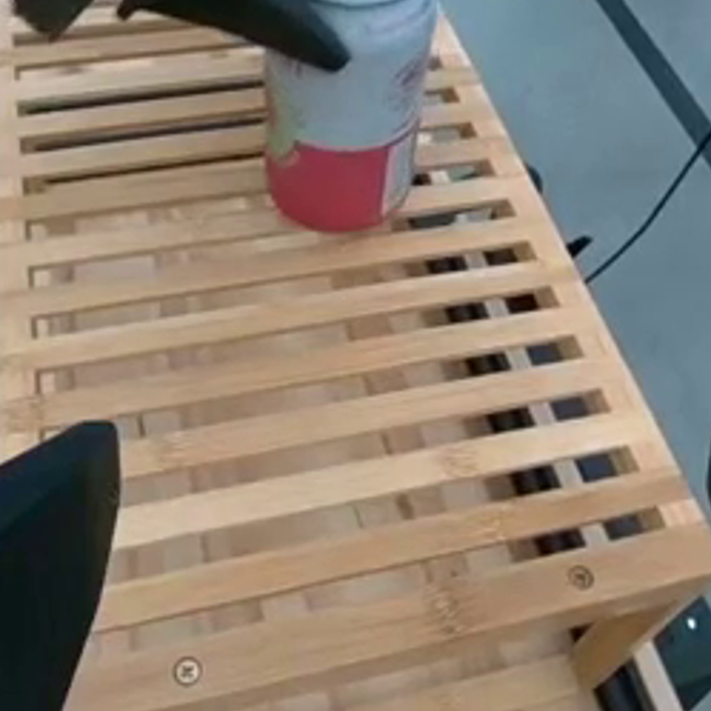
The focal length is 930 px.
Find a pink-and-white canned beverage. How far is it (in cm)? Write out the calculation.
Location: (341, 112)
Edges: (268, 64), (423, 88)
Span in pixels = sqrt((423 - 268)**2 + (88 - 64)**2) = 157 px
True span ~ 6.1 cm
Depth = focal length * true span / span in pixels = 930 * 6.1 / 157 = 36.1 cm
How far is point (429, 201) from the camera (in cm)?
44.0
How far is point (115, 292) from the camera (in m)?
0.389
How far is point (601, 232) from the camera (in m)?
1.812
